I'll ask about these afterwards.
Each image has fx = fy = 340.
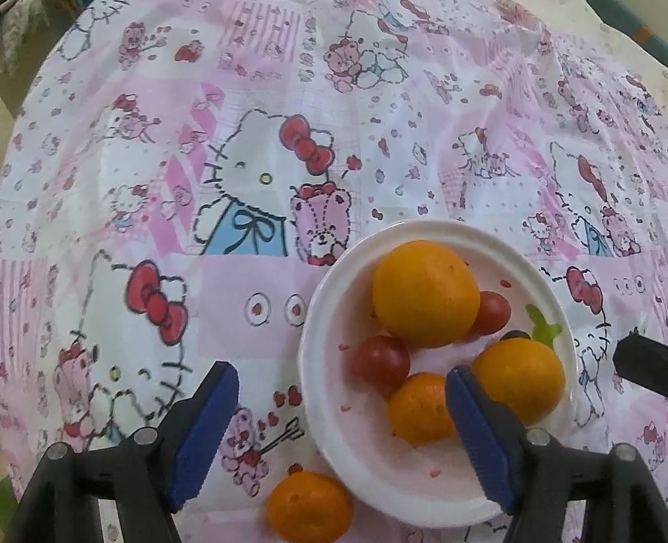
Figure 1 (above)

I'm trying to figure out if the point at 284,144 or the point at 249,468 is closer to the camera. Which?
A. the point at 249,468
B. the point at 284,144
A
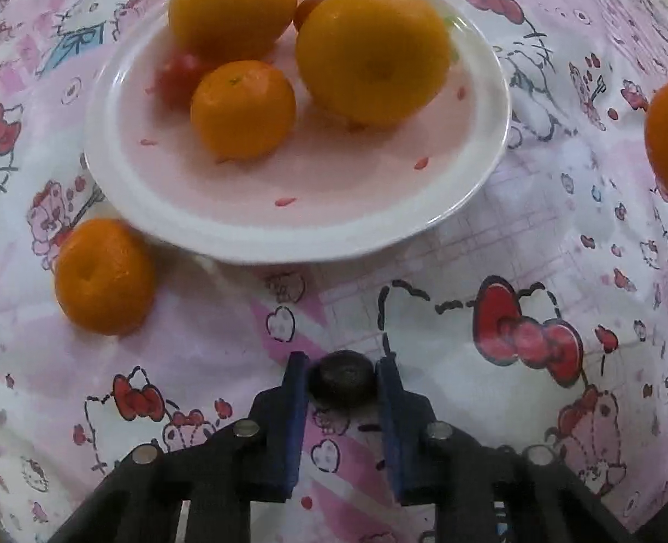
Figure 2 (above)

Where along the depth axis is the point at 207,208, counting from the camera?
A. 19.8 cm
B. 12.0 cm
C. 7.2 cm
B
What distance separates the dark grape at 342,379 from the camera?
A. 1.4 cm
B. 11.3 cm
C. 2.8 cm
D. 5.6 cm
B
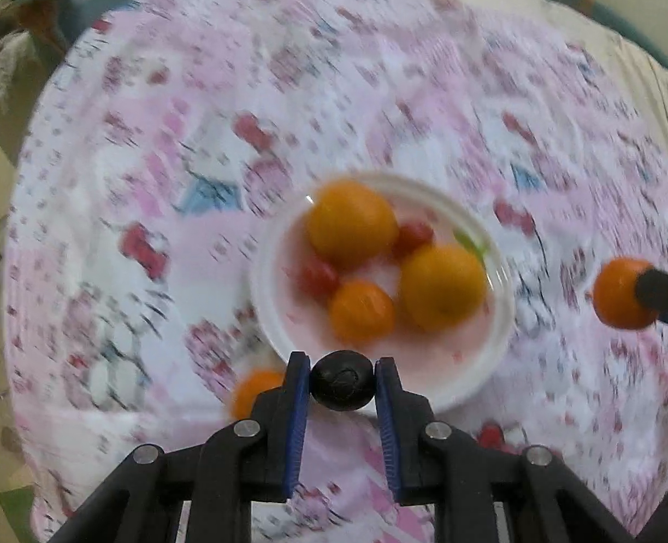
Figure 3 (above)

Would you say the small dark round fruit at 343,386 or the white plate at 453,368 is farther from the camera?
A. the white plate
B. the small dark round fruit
A
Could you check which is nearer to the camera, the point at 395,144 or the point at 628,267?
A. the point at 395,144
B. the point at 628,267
B
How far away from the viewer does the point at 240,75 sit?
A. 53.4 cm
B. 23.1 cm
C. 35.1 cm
C
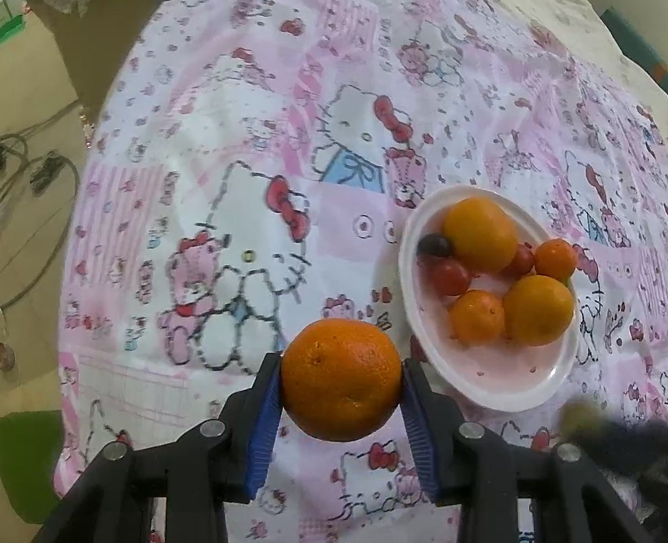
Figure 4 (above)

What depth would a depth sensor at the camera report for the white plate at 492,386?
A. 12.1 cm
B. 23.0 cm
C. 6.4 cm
B
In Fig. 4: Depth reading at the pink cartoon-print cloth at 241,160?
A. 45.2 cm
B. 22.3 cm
B
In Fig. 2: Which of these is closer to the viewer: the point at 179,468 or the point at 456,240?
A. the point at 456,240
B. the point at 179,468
B
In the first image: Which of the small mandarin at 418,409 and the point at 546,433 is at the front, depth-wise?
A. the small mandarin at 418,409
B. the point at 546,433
B
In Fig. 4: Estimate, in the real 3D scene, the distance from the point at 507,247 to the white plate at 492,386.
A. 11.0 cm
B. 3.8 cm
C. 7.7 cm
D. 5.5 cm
A
